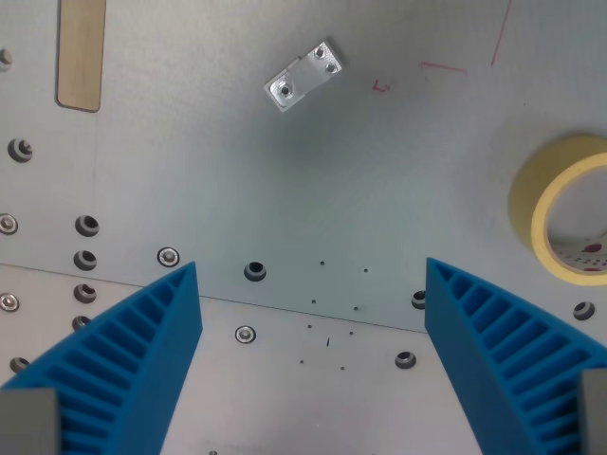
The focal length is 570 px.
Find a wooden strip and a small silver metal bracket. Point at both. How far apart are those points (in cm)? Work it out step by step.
Wooden strip: pixel (81, 52), depth ≈ 40.1 cm
Small silver metal bracket: pixel (303, 76), depth ≈ 38.6 cm
Offset in the image plane ≈ 15.5 cm
Depth offset = 40.1 - 38.6 = 1.5 cm
Distance = √(offset in the image plane² + depth offset²) = √(15.5² + 1.5²) = 15.6 cm
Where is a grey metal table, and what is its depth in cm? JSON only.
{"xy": [313, 171], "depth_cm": 43.6}
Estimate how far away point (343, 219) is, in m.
0.45
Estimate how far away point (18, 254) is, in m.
0.46
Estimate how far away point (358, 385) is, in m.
0.51
